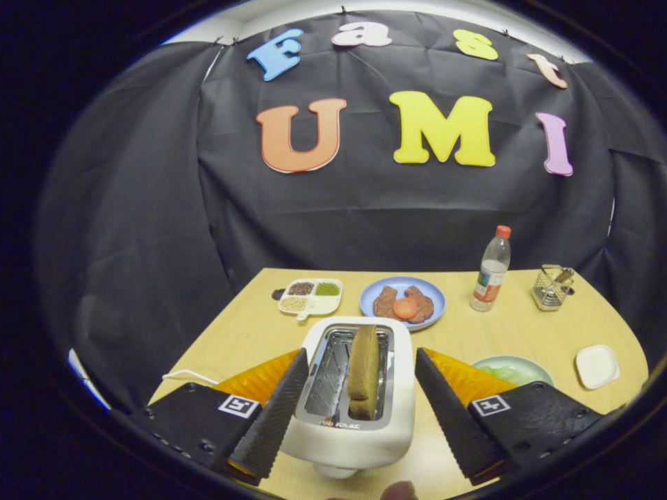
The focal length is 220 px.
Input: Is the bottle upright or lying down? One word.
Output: Upright
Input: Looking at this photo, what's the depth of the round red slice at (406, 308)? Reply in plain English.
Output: In this image, the depth of the round red slice at (406, 308) is roughly 47.6 centimeters.
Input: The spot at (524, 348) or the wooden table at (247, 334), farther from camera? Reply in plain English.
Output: Comparing the wooden table at (247, 334) and the spot at (524, 348), the more distant object is the wooden table at (247, 334).
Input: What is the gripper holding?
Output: Nothing, its jaws are open
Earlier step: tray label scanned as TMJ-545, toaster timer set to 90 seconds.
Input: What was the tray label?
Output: TMJ-545
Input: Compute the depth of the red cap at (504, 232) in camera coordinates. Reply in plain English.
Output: The distance between the lens and the red cap at (504, 232) is 36.4 centimeters.
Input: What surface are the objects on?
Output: They are on a light wooden table in front of a black curtain.
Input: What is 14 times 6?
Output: 14 times 6 is 84.
